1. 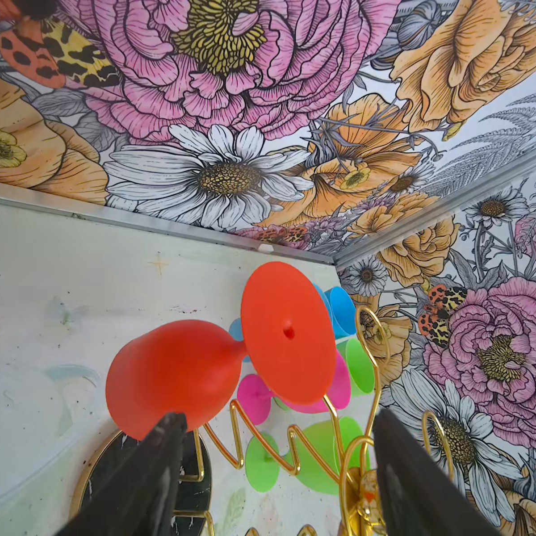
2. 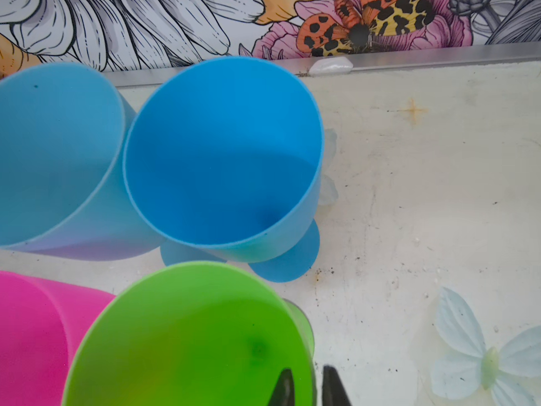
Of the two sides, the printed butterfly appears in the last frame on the right.
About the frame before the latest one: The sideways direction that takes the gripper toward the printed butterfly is left.
